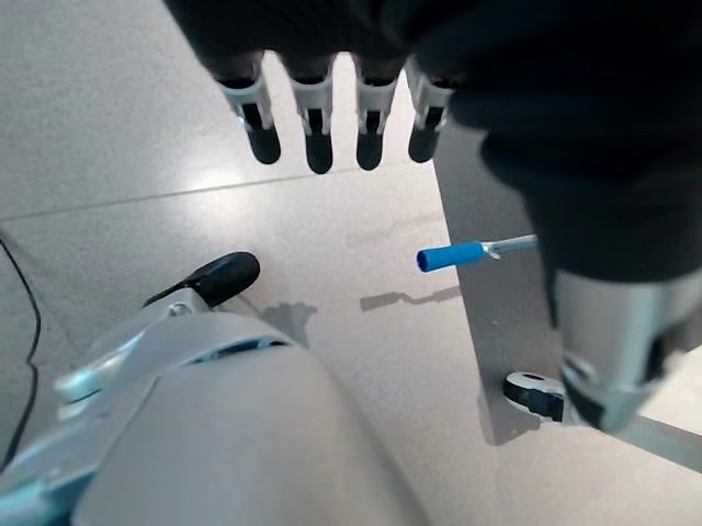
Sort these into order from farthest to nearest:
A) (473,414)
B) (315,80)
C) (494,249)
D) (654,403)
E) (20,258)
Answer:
(654,403) → (473,414) → (20,258) → (494,249) → (315,80)

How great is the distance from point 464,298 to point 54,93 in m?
0.817

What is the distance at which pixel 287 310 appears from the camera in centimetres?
63.4

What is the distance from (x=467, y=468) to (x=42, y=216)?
35.61 inches

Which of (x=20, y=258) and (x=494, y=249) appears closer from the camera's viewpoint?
(x=494, y=249)

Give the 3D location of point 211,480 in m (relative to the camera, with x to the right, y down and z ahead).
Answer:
(-0.049, 0.068, 0.115)

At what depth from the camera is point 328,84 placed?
0.132 meters

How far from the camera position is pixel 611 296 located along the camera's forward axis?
0.295 feet

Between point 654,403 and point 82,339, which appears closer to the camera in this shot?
point 82,339

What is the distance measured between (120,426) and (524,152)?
0.181 m

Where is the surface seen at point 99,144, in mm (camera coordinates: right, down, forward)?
(-418, -218, 562)

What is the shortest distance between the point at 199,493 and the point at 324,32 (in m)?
0.136

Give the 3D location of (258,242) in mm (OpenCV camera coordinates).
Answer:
(-180, -66, 624)

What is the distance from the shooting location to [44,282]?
1.737 ft

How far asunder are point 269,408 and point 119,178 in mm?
588

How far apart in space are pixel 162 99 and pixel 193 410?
629 millimetres

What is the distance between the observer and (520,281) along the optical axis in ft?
2.608

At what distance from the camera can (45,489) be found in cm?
12.8

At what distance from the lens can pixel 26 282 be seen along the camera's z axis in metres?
0.522

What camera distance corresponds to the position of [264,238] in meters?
0.628

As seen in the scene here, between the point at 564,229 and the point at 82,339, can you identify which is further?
the point at 82,339

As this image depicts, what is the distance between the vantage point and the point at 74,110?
55.3cm

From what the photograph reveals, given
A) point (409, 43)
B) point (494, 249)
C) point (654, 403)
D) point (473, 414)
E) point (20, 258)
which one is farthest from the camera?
point (654, 403)
